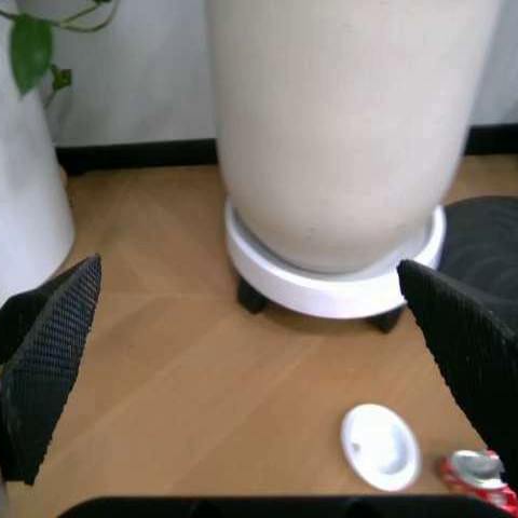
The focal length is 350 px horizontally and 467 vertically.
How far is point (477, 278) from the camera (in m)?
0.597
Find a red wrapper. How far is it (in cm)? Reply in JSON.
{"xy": [475, 474], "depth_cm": 44.0}
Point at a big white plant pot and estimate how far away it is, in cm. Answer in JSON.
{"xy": [340, 130], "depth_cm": 43.5}
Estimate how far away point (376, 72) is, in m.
0.398
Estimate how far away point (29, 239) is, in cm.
72.9
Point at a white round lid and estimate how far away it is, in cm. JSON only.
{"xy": [380, 446], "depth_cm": 48.8}
